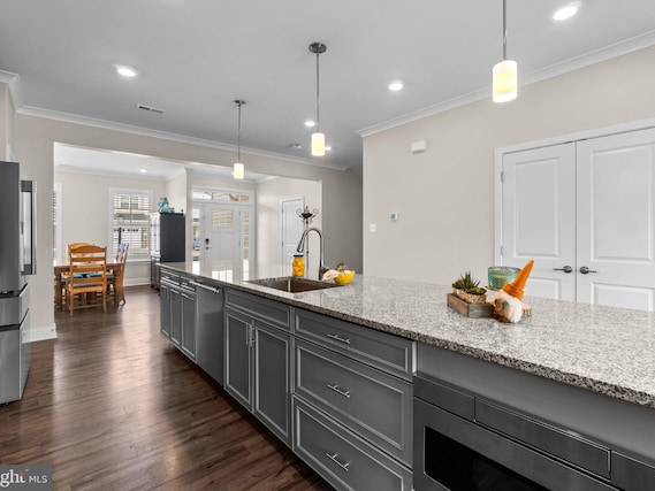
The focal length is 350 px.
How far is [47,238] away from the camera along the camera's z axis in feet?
13.7

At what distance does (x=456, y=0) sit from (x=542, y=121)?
1.50m

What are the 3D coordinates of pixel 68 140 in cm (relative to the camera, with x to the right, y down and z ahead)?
(-310, -126, 430)

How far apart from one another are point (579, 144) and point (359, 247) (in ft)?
16.4

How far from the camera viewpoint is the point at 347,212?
23.7 feet

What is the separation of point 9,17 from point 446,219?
3.94 metres

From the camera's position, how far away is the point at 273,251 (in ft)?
28.2

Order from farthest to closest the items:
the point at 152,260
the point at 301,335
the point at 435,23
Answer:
1. the point at 152,260
2. the point at 435,23
3. the point at 301,335

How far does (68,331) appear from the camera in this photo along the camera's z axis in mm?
4330

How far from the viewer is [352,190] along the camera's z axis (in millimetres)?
7336

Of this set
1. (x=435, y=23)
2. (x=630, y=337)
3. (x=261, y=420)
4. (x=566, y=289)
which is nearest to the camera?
(x=630, y=337)

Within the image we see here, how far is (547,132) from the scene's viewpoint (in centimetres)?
302

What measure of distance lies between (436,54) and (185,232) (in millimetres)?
6274

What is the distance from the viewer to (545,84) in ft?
9.99

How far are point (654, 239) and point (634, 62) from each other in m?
1.36

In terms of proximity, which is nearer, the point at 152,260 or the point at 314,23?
the point at 314,23

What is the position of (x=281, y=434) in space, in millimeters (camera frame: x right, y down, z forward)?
(-238, 991, 1835)

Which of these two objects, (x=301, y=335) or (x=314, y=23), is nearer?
(x=301, y=335)

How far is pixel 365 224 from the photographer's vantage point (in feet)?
16.0

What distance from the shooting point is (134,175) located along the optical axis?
8.01 m

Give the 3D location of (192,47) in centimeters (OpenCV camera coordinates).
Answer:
(-105, -155, 277)

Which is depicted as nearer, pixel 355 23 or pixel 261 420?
pixel 261 420

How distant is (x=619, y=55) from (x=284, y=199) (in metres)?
6.42
